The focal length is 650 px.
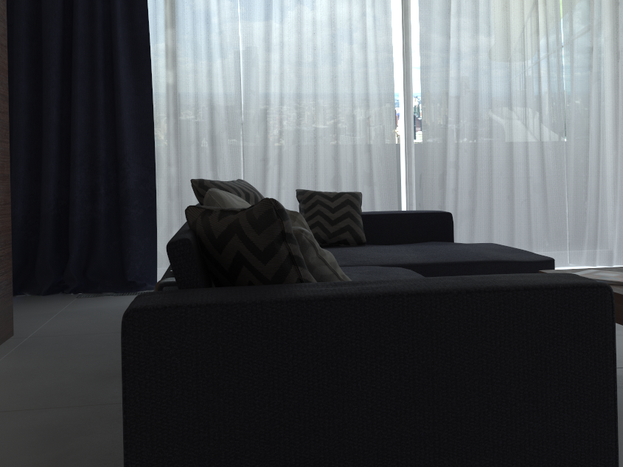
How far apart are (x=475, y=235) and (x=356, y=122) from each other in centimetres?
120

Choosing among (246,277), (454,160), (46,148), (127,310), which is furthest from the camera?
(454,160)

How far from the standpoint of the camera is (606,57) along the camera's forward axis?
4.84 meters

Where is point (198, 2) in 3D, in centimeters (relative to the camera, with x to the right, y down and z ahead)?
(-79, -161, 444)

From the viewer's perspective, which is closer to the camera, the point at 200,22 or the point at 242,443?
the point at 242,443

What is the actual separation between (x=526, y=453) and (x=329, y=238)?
8.19 ft

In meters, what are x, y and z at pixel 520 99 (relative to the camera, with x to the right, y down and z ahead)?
(1.55, -0.99, 4.75)

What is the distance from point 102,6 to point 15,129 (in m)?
1.00

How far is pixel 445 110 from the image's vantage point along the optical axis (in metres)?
4.62

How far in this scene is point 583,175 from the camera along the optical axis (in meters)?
4.83

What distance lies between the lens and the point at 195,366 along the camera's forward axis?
1263 mm

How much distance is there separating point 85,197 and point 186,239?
3193 millimetres

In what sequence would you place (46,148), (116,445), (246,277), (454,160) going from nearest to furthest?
(246,277), (116,445), (46,148), (454,160)

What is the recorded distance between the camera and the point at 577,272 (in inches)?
97.1

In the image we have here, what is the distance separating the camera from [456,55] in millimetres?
4649

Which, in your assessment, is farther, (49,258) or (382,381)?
(49,258)

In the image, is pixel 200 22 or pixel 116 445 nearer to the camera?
pixel 116 445

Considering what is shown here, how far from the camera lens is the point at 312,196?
395cm

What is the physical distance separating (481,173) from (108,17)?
9.37 ft

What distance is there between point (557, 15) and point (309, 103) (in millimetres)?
1976

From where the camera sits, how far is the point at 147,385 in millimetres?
1253

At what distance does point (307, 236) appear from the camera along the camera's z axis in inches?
63.3

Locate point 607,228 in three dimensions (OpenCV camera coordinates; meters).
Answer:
(2.24, -0.04, 4.92)
